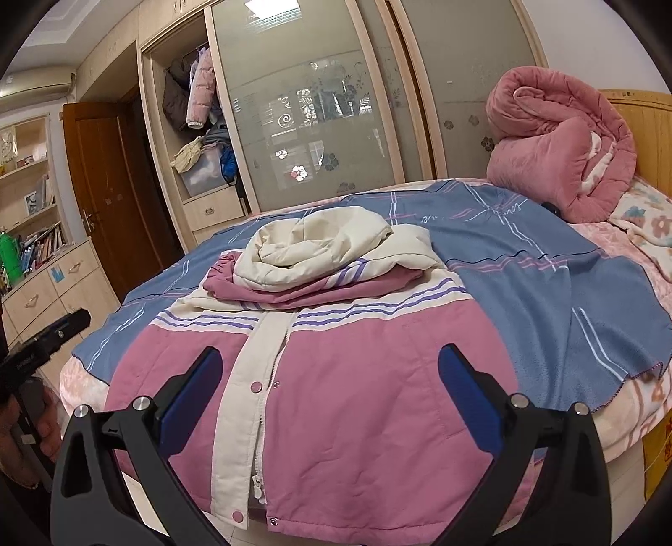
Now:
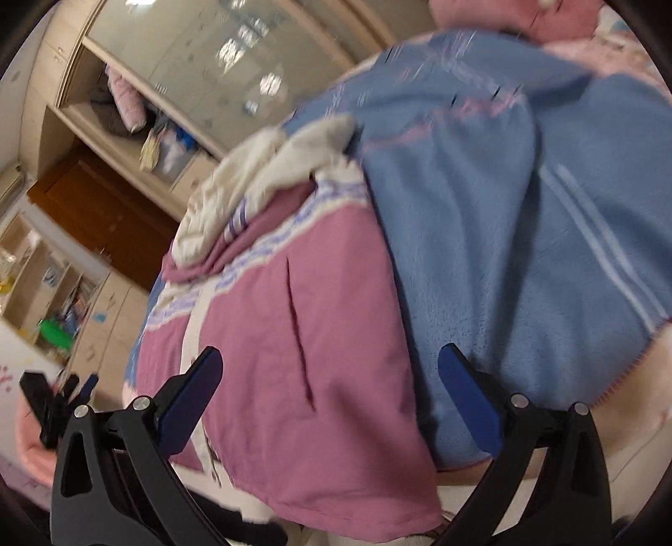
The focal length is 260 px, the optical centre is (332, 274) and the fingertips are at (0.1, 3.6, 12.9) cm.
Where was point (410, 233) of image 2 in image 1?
[509, 332]
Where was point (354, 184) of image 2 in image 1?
[466, 288]
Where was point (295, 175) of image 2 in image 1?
[422, 262]
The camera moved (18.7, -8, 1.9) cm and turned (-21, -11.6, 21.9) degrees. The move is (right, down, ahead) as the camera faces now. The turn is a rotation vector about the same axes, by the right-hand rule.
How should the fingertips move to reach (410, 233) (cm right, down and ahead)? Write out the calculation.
In image 1: (509, 332)
Lens distortion: too large to triangulate
Estimated depth ~ 17.3 cm
Right of the camera ~ 5.4 cm
Down from the camera ~ -2.9 cm
Offset = (right, down, depth) - fingertips = (5.4, -2.9, 17.3) - (0.1, 3.6, 12.9) = (5.3, -6.5, 4.4) cm
Between the fingers? no
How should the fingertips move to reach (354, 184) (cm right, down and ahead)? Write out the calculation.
In image 1: (466, 288)
Lens distortion: too large to triangulate
Estimated depth ~ 22.8 cm
Right of the camera ~ 2.0 cm
Down from the camera ~ -8.3 cm
Offset = (right, down, depth) - fingertips = (2.0, -8.3, 22.8) - (0.1, 3.6, 12.9) = (1.9, -11.9, 9.9) cm
Between the fingers? no
